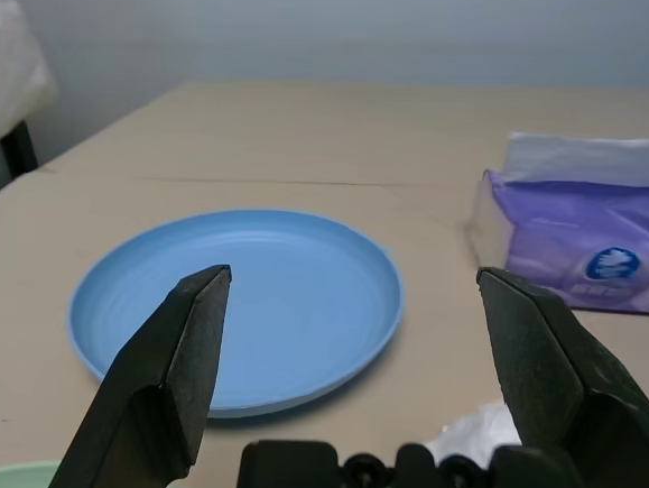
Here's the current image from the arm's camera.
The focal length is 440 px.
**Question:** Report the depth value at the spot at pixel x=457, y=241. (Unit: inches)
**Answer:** 14.3

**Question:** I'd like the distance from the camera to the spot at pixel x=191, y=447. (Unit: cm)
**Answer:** 8.5

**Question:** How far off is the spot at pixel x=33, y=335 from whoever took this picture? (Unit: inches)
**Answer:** 10.0

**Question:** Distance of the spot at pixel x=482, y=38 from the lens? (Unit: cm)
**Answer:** 96.7

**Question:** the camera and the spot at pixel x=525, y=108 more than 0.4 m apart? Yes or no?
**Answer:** Yes.

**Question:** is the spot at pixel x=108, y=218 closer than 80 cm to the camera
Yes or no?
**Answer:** Yes.

